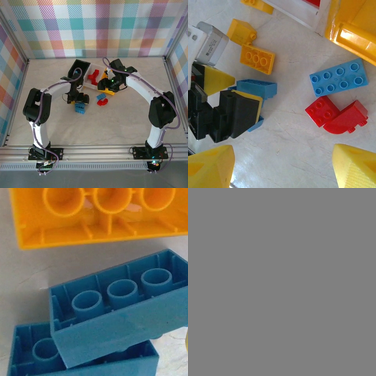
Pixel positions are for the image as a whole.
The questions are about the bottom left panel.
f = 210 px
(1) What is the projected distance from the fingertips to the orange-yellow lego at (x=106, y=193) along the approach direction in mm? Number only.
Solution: 12
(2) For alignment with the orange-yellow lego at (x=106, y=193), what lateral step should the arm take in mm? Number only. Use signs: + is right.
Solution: 5
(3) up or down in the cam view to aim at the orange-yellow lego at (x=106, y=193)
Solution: up
